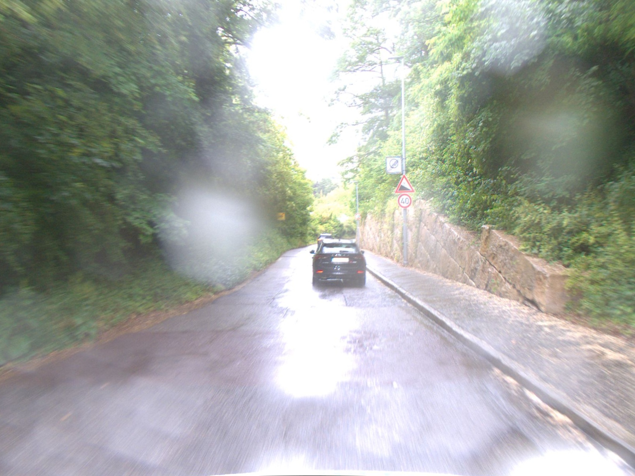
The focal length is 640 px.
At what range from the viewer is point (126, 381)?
22.2 feet

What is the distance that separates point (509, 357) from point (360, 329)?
3.42m

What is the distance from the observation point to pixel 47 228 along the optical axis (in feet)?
34.6

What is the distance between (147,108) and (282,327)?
18.9 ft

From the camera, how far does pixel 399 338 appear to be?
973 cm

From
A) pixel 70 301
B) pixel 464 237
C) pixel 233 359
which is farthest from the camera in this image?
pixel 464 237

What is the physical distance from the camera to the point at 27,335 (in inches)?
322

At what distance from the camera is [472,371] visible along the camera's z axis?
7388 millimetres

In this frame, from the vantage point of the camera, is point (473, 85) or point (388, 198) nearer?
point (473, 85)

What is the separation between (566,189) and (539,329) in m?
5.63

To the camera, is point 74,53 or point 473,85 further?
point 473,85

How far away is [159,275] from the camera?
1361 cm

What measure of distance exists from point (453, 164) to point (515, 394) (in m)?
14.7

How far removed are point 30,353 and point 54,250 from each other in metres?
2.80

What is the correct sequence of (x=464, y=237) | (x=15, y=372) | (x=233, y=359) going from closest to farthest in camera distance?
(x=15, y=372) → (x=233, y=359) → (x=464, y=237)

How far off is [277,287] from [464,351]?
1156 cm

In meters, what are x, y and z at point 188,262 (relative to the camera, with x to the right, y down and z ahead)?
(-3.64, 0.66, 17.96)

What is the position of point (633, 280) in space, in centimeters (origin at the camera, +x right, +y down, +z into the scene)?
(479, 62, 979)

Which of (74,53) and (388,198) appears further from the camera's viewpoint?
(388,198)

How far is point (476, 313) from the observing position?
1109 cm

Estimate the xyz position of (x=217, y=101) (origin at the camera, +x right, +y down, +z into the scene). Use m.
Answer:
(-2.73, -3.53, 17.38)

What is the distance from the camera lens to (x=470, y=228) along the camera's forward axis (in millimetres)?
19424

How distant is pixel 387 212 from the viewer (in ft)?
113
